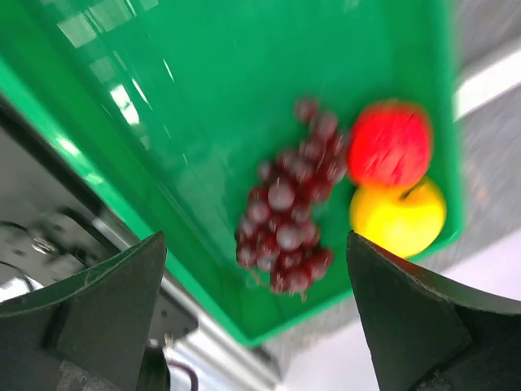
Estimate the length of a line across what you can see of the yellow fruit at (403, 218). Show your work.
Physical size ≈ 7.9 cm
Edges: (351, 226), (445, 213)
Size in pixels = sqrt((445 - 351)^2 + (226 - 213)^2) = 95 px
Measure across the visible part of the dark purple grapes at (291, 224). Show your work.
Physical size ≈ 16.0 cm
Edges: (270, 288), (329, 112)
Size in pixels = sqrt((329 - 270)^2 + (288 - 112)^2) = 186 px
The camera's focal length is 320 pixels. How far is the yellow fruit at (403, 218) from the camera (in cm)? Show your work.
Depth = focal length * physical size / size in pixels = 320 * 7.9 / 95 = 26.6 cm
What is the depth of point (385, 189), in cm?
26.5
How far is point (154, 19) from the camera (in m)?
0.205
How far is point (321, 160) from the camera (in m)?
0.248
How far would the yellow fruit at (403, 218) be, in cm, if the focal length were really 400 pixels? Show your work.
Depth = focal length * physical size / size in pixels = 400 * 7.9 / 95 = 33.3 cm
